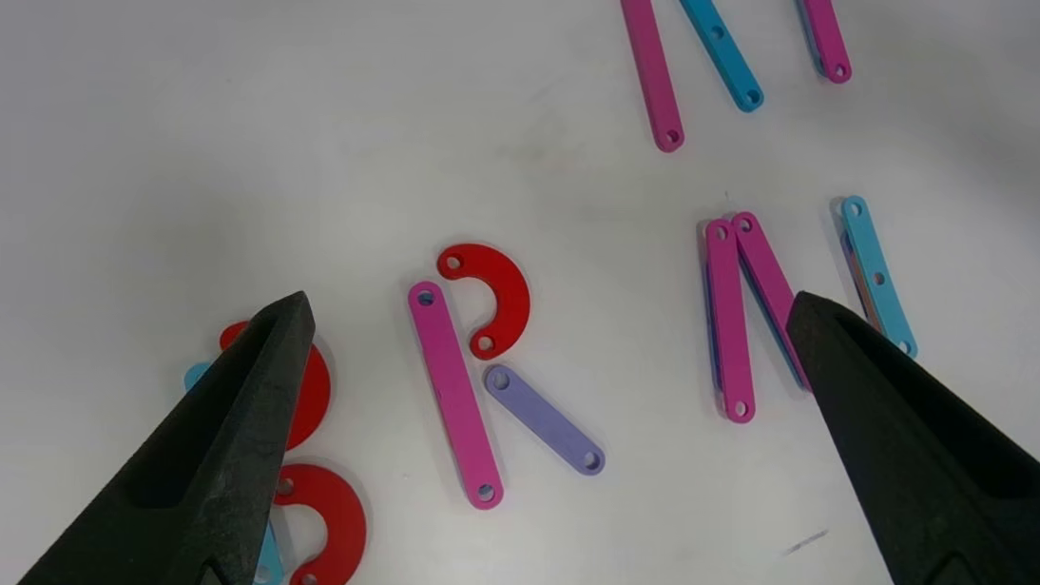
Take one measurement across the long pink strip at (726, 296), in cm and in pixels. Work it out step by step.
True size ≈ 13.1 cm
Opposite edges: (718, 220), (740, 422)
Size in the image = sqrt((740 - 718)^2 + (422 - 220)^2) = 203 px
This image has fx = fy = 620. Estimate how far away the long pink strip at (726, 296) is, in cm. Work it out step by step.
Distance = focal length * true size / size in the image = 620 * 13.1 / 203 = 40.0 cm
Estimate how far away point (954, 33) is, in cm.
48.0
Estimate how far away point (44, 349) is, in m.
0.307
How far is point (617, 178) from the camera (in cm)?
39.3
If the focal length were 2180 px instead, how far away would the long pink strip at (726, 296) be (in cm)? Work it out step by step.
Distance = focal length * true size / size in the image = 2180 * 13.1 / 203 = 140.7 cm
